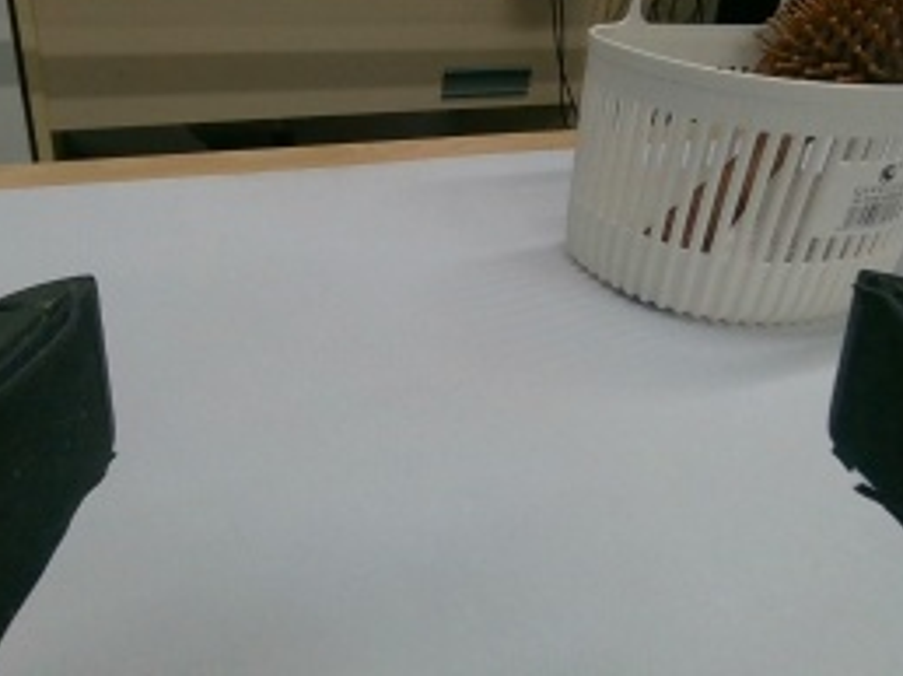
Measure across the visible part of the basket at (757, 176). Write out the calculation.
Physical size ≈ 15.1 cm
Opposite edges: (591, 31), (900, 244)
Size in pixels = √((900 − 591)² + (244 − 31)²) = 375 px
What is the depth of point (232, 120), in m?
1.487
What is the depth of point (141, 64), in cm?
136.1
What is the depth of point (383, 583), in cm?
18.6
